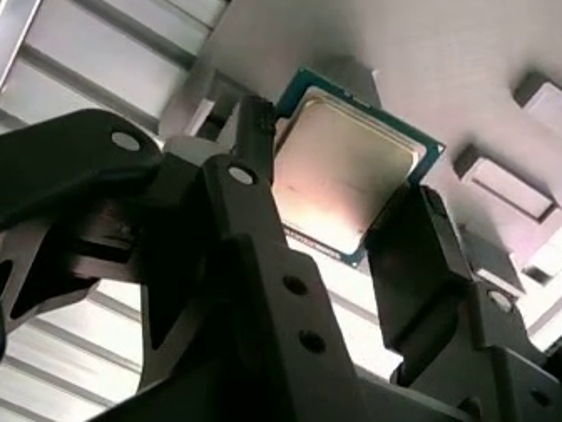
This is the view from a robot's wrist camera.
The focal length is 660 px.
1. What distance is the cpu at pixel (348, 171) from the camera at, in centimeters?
15.3
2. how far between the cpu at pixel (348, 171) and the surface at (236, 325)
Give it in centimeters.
7.6
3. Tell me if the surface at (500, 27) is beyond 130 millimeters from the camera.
Yes.
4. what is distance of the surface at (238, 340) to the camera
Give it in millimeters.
83
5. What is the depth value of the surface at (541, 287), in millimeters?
398
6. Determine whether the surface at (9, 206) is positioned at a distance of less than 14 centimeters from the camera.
Yes.
